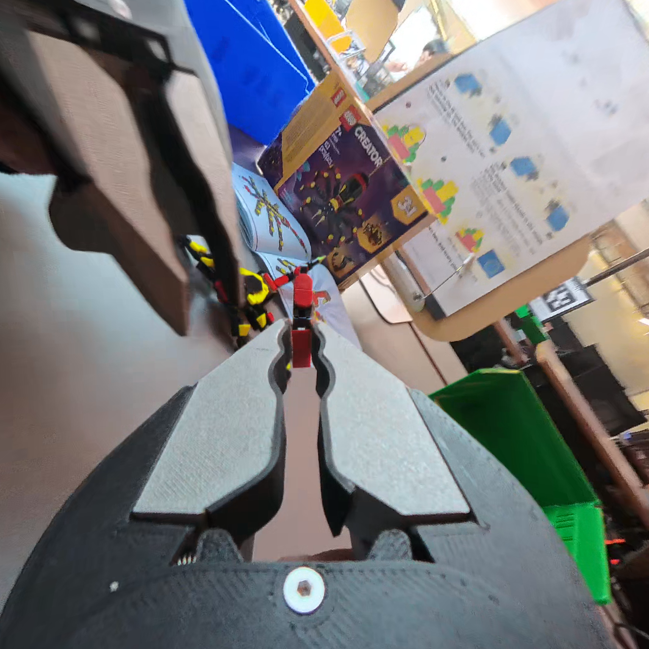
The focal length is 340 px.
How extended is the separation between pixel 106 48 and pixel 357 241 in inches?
12.22

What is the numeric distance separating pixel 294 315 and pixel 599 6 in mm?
685

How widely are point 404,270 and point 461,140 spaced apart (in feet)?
0.620

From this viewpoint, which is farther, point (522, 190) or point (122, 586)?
point (522, 190)

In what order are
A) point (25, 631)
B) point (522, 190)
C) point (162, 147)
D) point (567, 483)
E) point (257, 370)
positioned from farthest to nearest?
point (567, 483) > point (522, 190) > point (162, 147) > point (257, 370) > point (25, 631)

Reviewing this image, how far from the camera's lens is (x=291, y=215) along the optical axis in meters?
0.441

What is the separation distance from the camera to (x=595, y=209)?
1.540ft

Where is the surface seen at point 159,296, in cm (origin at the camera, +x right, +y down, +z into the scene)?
(-6.7, -1.1, 13.6)

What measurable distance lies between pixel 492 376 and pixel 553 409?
5.025 feet

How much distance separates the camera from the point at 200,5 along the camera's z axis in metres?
0.347

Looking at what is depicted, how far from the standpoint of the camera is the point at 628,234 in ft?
17.441

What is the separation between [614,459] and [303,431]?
1871 millimetres

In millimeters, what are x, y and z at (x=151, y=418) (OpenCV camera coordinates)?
(-43, 24, 80)

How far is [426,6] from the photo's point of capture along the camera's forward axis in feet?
16.452

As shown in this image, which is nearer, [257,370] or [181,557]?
[181,557]

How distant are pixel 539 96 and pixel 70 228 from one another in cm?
57.5

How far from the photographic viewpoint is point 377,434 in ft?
0.262

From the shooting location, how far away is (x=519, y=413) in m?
0.560

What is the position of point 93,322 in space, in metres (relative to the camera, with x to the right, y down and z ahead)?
(-0.130, -0.001, 0.183)

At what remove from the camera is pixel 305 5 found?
2260 mm

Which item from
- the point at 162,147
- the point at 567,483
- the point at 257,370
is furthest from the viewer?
the point at 567,483

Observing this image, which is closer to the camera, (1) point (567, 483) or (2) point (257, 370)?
(2) point (257, 370)

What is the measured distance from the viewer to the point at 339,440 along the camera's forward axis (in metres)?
0.078
